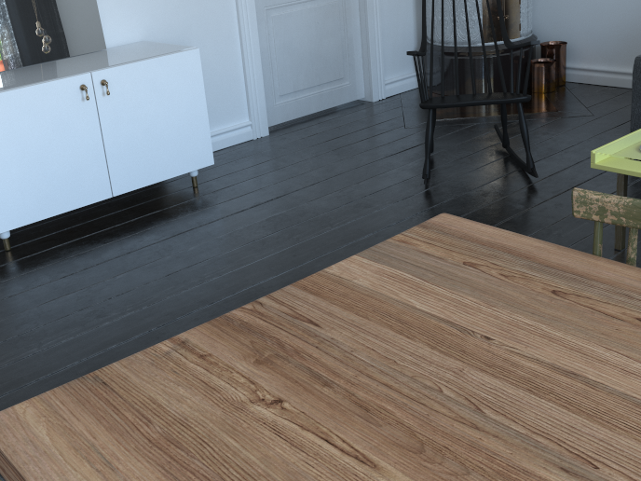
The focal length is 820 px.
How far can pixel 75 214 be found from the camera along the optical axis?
406cm

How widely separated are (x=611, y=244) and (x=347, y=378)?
231cm

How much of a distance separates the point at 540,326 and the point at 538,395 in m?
0.19

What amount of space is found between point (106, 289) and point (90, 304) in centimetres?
13

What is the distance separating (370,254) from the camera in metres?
1.61

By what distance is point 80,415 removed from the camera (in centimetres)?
117

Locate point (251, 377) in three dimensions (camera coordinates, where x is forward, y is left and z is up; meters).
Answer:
(1.24, 0.10, -0.20)

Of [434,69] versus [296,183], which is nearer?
[296,183]

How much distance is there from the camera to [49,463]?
1.07 m

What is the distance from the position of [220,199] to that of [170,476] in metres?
3.11

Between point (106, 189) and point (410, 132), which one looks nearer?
point (106, 189)

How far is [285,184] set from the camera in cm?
422

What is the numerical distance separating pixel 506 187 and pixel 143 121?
5.75 ft

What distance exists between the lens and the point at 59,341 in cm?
286

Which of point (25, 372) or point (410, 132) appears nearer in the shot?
point (25, 372)

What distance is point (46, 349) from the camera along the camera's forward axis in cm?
283

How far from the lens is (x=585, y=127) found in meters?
4.70

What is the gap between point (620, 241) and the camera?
3180mm

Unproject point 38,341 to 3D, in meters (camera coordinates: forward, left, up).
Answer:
(2.87, 1.00, -0.36)

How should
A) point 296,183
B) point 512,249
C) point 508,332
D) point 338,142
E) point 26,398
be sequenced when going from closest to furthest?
point 508,332 → point 512,249 → point 26,398 → point 296,183 → point 338,142

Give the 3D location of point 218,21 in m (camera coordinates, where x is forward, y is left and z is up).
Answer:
(4.70, 0.59, 1.28)

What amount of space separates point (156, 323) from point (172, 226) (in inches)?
37.1

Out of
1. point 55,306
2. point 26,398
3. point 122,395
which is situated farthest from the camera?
point 55,306
